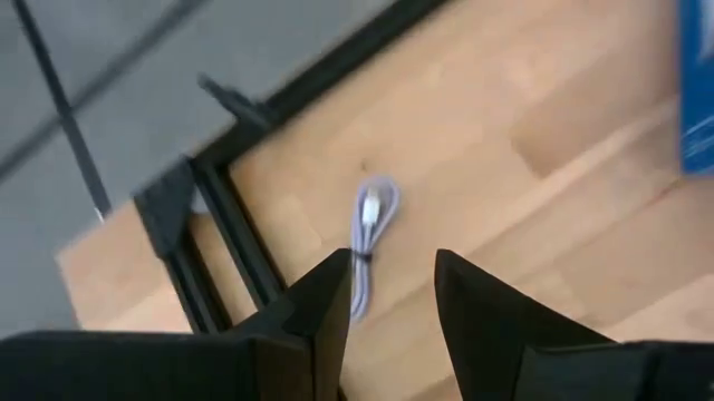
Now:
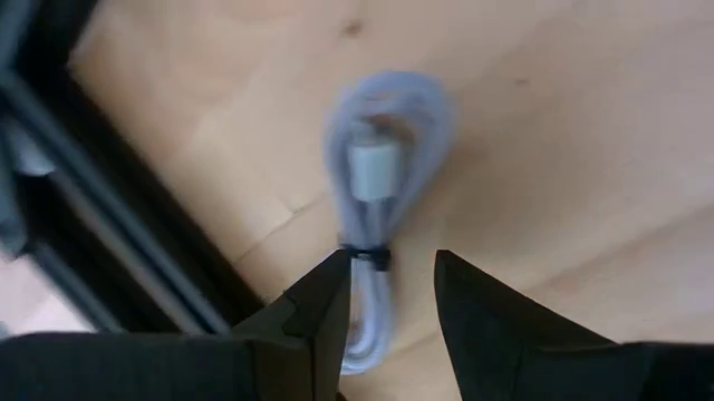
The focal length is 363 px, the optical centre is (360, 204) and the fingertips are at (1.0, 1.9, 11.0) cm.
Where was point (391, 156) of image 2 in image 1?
[377, 204]
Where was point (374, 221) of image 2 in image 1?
[367, 236]
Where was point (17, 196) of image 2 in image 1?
[183, 221]
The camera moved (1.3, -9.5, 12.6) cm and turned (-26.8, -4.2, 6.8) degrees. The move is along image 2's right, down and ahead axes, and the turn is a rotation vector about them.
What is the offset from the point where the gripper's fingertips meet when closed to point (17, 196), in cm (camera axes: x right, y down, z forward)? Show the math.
In image 1: (183, 221)
Lens distortion: small
Without the rotation = (183, 221) rotated by (26.8, 4.2, -6.8) degrees = (196, 66)
Parallax in x = 196 - 17 = 179 px
Pixels from centre = 196 - 360 = -164 px
Depth = (focal length × move right - pixels from centre × move ahead) / parallax = (363 × 1.3 - (-164) × 12.6) / 179 = (471.9 - (-2066.4)) / 179 = 2538.3 / 179 = 14.2 cm
Right of the camera ≈ -13.6 cm
Down from the camera ≈ -0.3 cm
From the fingertips = (right, down, depth) - fingertips = (-13.6, -0.3, 14.2) - (1.0, 1.9, 11.0) = (-14.6, -2.2, 3.2) cm
Between the fingers? no
